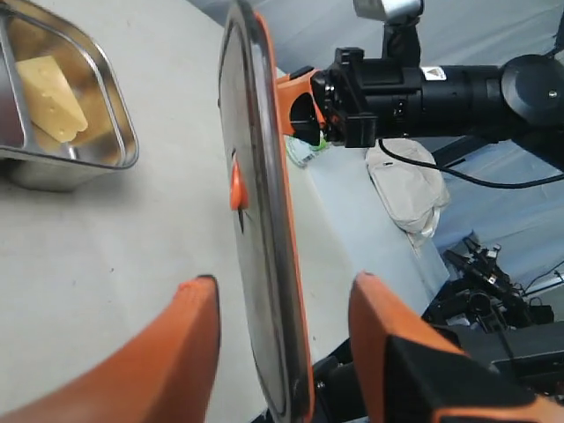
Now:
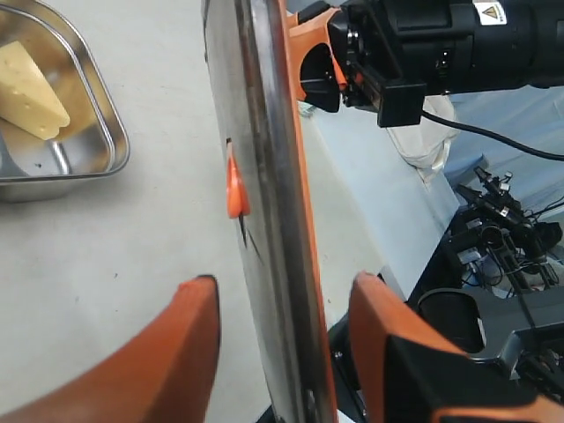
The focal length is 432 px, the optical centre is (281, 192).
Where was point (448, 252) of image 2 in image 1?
[437, 317]
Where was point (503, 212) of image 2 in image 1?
[491, 280]
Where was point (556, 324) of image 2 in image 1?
[533, 356]
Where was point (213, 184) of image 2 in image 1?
[210, 209]
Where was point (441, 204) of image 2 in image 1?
[431, 271]
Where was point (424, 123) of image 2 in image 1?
[415, 190]
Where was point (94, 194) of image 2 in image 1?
[100, 196]
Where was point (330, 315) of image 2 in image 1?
[313, 352]
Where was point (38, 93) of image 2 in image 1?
[63, 99]
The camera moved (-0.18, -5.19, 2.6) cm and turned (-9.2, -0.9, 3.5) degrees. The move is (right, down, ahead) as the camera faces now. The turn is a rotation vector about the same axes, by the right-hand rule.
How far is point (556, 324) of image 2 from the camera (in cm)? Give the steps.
Match in image 1: (533, 356)
Lens distortion: small
With the camera's turn undone = (533, 356) rotated by (9.2, 0.9, -3.5) degrees = (538, 267)
Parallax in y = 267 - 324 = -57 px
Pixels from centre = 267 - 192 = 75 px
Depth = (focal length * move down - pixels from centre * move ahead) / parallax = (432 * (-5.19) - 75 * 2.6) / (-57) = (-2242.08 - 195) / (-57) = -2437.08 / (-57) = 42.8 cm
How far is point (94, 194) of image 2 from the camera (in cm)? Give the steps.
Match in image 1: (100, 196)
Lens distortion: small
With the camera's turn undone = (100, 196) rotated by (9.2, 0.9, -3.5) degrees = (105, 137)
Parallax in y = 137 - 194 = -57 px
Pixels from centre = 137 - 192 = -55 px
Depth = (focal length * move down - pixels from centre * move ahead) / parallax = (432 * (-5.19) - (-55) * 2.6) / (-57) = (-2242.08 - (-143)) / (-57) = -2099.08 / (-57) = 36.8 cm
